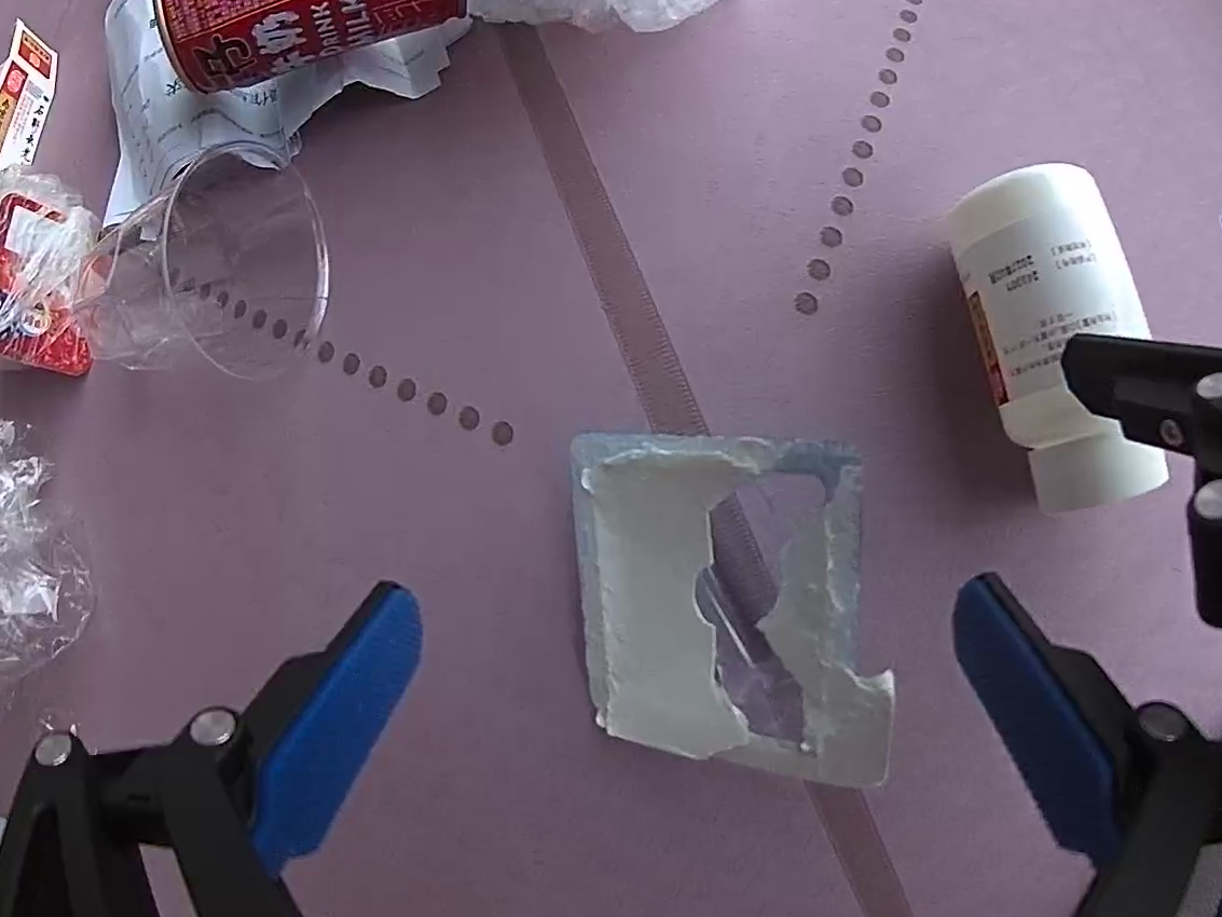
After exchanging the two side halves of this picture, would the right half contain the bottle at column 1044, row 269?
Answer:
no
If a tool sweeps the bottle at column 1044, row 269 leftward in the camera image, does the bottle at column 1044, row 269 get closer to the torn blister pack?
Answer:
yes
